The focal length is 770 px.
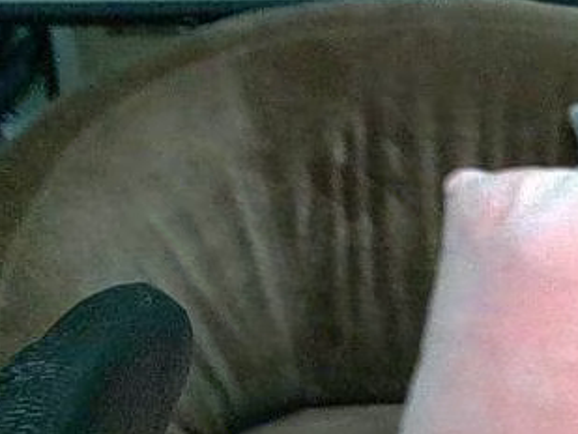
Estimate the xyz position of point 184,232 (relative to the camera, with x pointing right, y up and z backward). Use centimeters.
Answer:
(-8.8, -1.5, -66.4)

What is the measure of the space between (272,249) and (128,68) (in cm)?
21.1

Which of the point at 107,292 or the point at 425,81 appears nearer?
the point at 107,292

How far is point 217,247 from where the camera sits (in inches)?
26.82

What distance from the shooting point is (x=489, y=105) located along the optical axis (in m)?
0.70

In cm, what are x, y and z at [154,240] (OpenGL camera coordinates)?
(-11.1, -2.1, -64.7)

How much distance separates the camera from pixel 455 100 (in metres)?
0.71

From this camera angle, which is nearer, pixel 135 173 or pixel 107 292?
pixel 107 292

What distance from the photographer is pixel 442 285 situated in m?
0.53

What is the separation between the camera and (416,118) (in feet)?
2.33

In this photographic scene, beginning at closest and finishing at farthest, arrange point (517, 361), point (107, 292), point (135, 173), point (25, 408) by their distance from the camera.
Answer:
1. point (25, 408)
2. point (107, 292)
3. point (517, 361)
4. point (135, 173)

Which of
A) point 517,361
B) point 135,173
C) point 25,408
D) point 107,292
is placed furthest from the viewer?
point 135,173

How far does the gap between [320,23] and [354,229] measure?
8.06 inches

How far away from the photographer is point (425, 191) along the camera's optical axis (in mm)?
703

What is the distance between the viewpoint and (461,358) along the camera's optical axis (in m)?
0.47

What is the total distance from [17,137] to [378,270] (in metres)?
0.33

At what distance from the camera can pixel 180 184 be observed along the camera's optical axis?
668 millimetres

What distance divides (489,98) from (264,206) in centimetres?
23.1

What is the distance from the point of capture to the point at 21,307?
22.61 inches

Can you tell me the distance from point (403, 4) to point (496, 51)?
11.0cm

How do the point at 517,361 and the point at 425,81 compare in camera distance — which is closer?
the point at 517,361

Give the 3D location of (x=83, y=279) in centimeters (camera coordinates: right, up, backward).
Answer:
(-15.7, -5.0, -60.4)
